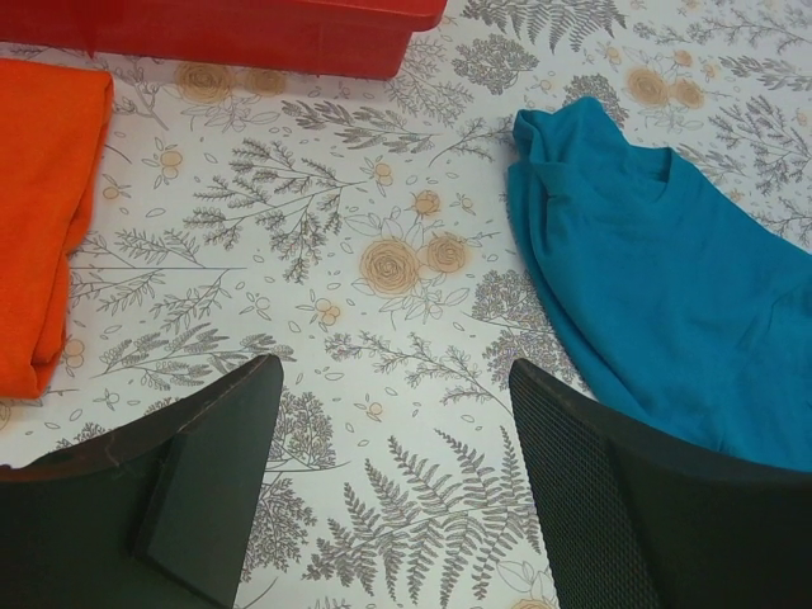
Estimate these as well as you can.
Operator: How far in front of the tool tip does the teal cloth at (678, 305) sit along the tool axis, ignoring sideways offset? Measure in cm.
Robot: roughly 13.4 cm
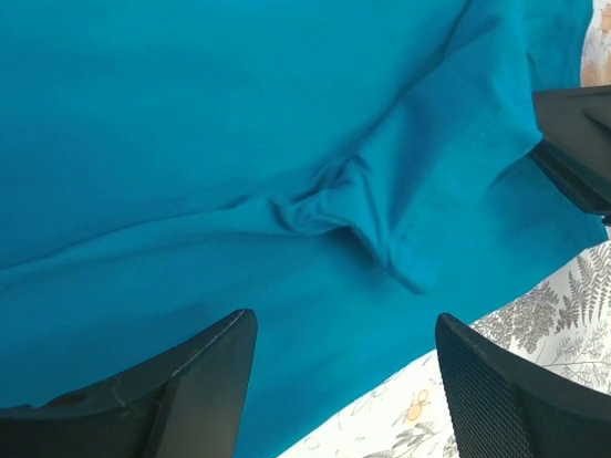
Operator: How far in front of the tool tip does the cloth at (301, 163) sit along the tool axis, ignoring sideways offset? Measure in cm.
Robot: roughly 6.8 cm
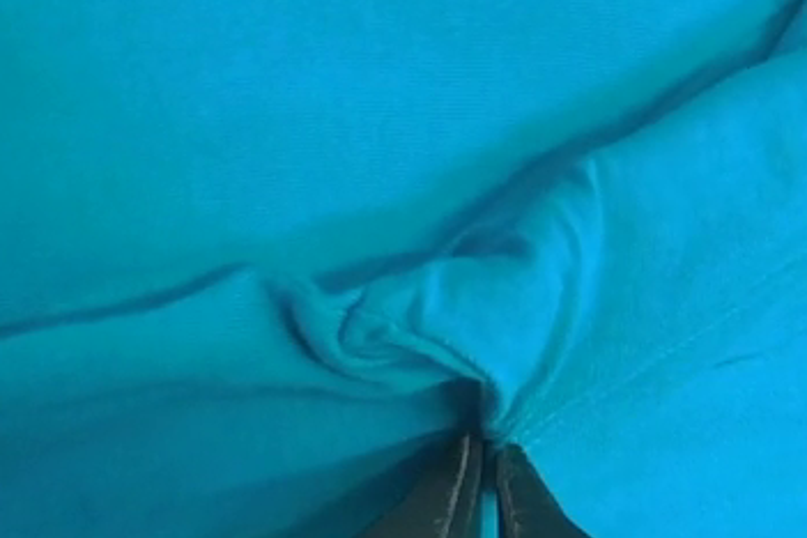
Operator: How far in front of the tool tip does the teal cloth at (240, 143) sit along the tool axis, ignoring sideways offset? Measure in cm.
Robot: roughly 1.2 cm
